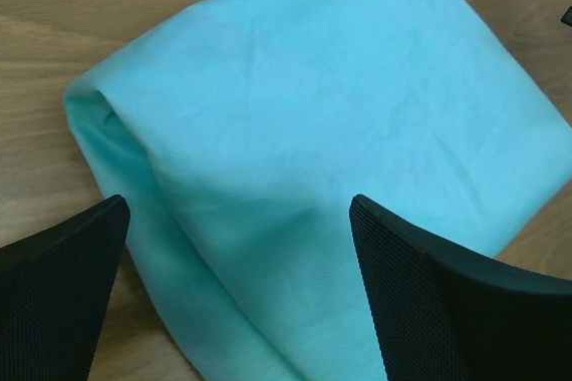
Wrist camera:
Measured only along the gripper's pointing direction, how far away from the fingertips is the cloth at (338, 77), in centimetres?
Around 8 centimetres.
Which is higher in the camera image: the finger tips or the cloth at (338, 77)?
The cloth at (338, 77).
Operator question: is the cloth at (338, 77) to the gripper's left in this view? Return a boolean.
False
